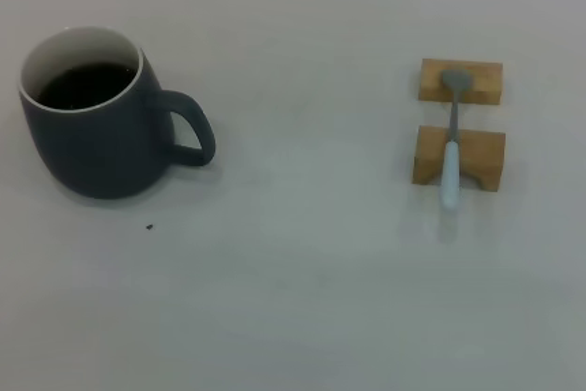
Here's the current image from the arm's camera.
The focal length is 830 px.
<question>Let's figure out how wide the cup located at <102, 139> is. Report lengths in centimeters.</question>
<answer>9.3 centimeters</answer>
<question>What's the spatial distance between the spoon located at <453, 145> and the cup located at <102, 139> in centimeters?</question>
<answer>22.7 centimeters</answer>
